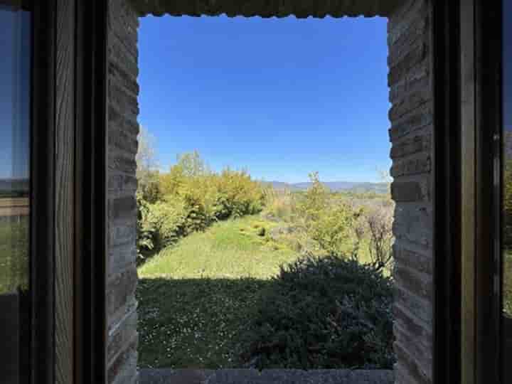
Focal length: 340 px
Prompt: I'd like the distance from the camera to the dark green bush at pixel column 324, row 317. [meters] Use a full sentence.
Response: The depth of the dark green bush at pixel column 324, row 317 is 3.80 metres.

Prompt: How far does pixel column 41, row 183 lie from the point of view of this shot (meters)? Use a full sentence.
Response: The distance from the camera to pixel column 41, row 183 is 1.42 metres.

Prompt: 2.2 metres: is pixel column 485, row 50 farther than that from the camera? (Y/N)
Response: N

